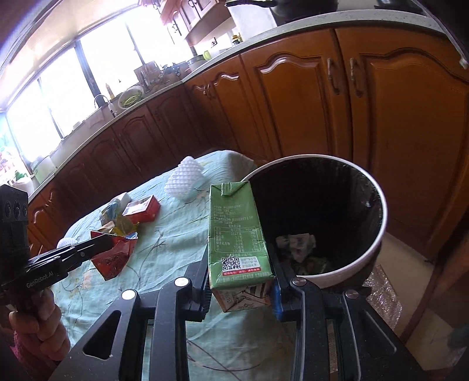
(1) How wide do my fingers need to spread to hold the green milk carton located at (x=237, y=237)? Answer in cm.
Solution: That'd be about 3 cm.
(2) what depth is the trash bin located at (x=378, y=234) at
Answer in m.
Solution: It's 0.13 m away.
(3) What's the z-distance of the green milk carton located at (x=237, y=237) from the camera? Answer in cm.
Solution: Roughly 11 cm.
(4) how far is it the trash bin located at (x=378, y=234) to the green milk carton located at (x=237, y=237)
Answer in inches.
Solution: Straight line: 5 in.
